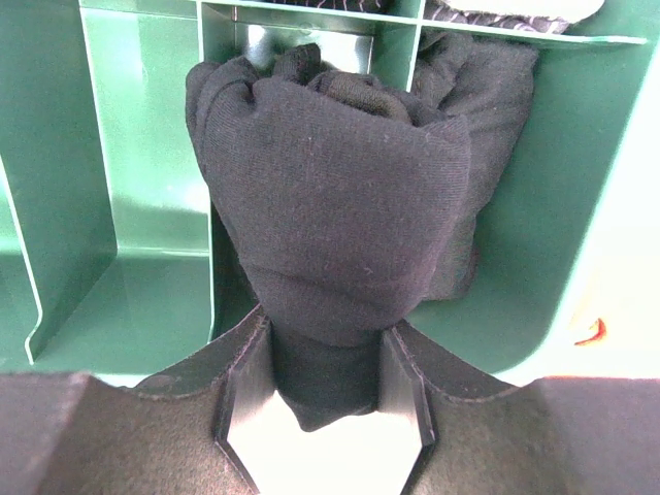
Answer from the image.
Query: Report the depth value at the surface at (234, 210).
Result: 98 millimetres
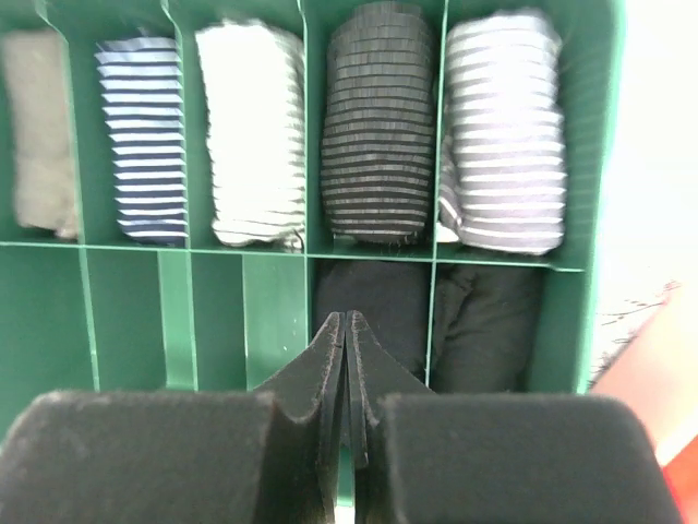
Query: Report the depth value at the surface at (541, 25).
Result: 185 millimetres
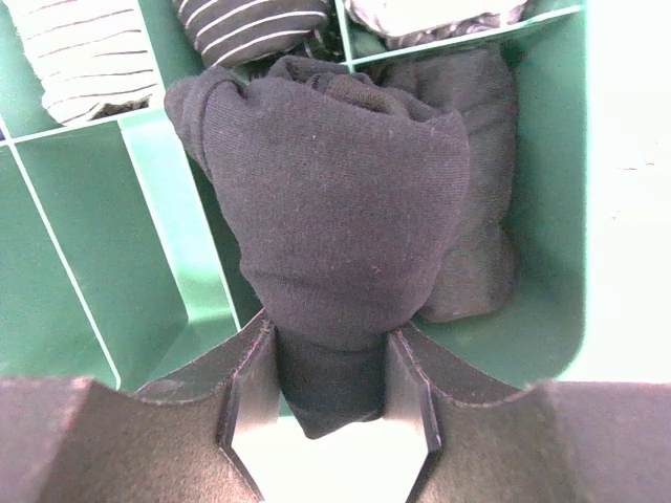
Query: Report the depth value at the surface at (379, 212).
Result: 91 millimetres
